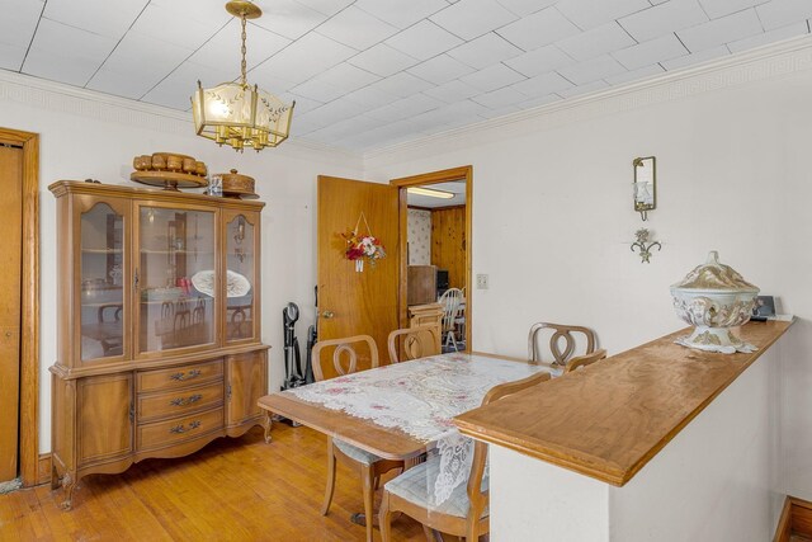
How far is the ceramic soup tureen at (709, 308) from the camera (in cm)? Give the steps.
Edge pixels: (714, 250), (714, 352)
Actual size ~ 32.2 cm
Apparent size = 352 - 250 = 102 px
Focal length ~ 450 px
Depth = focal length * actual size / apparent size = 450 * 32.2 / 102 = 142.1 cm
